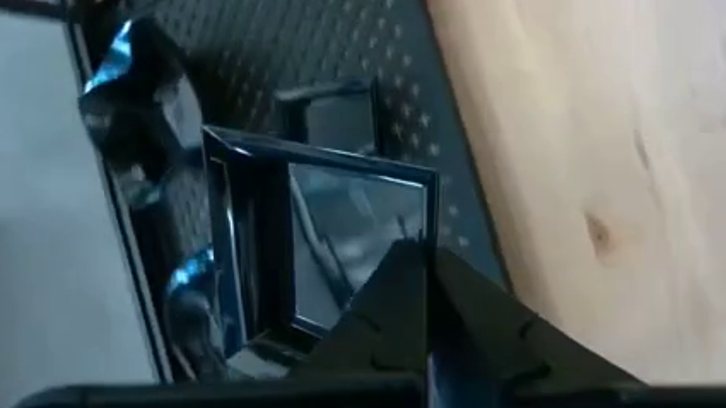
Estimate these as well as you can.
Range to point x=371, y=308? A rough figure will do. It's about 3 inches away.
What depth would a depth sensor at the camera report for point x=125, y=321? A rough figure will do. Looks like 71 inches.
I'd like the distance from the camera to point x=487, y=246. A rough figure will do. Roughly 11 inches.
At what distance from the camera does point x=581, y=205 appear? A rough figure will do. About 10 inches.
Along the viewing direction, how far away is point x=158, y=120? A rough figure will do. 14 inches.
Are the camera and point x=99, y=215 separated by more than 200 inches? Nope.
What's the depth to point x=385, y=268? A rough figure will do. Its depth is about 4 inches.
